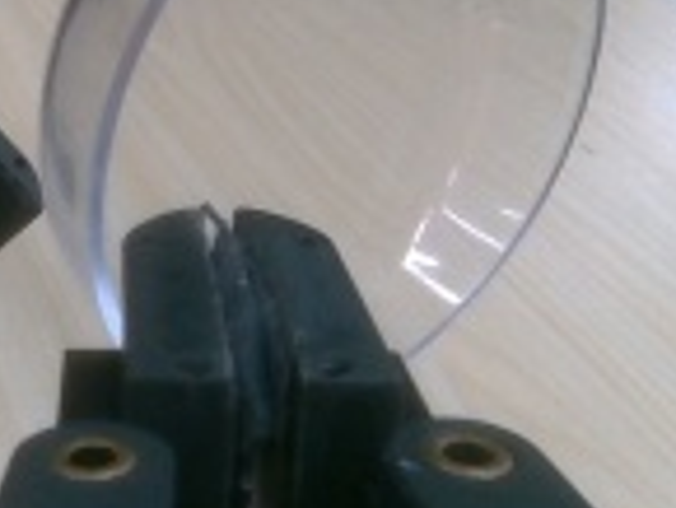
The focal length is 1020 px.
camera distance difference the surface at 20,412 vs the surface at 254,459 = 0.17 metres
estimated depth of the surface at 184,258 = 0.10 metres
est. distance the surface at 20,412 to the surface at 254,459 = 0.19 metres
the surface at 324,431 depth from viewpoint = 0.08 metres
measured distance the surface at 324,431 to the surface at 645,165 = 0.40 metres
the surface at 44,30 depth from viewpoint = 0.40 metres
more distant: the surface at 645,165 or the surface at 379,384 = the surface at 645,165
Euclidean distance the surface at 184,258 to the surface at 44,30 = 0.34 metres
